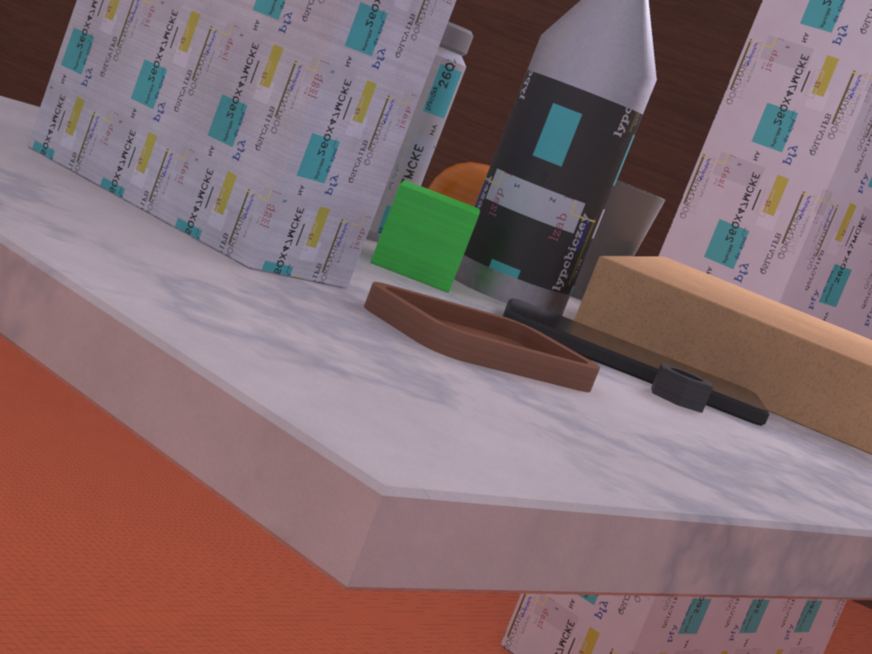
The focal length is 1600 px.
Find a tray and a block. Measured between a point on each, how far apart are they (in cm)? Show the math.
Tray: at (477, 346), depth ≈ 64.7 cm
Block: at (425, 235), depth ≈ 83.4 cm
Gap across the image ≈ 5.9 cm
Depth gap = 83.4 − 64.7 = 18.7 cm
Straight-line distance = √(gap across the image² + depth gap²) = √(5.9² + 18.7²) = 19.6 cm
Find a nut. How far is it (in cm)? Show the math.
Location: (681, 387)
Edges: (655, 376), (707, 398)
Span in pixels = √((707 − 655)² + (398 − 376)²) = 56 px
Physical span ≈ 2.7 cm
Distance from the camera = focal length × physical span ÷ span in pixels = 1600 × 2.7 ÷ 56 = 77.1 cm
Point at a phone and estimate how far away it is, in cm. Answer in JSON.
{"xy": [633, 358], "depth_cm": 79.4}
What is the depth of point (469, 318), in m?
0.723
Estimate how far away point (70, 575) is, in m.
2.067
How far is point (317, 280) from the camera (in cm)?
70.0
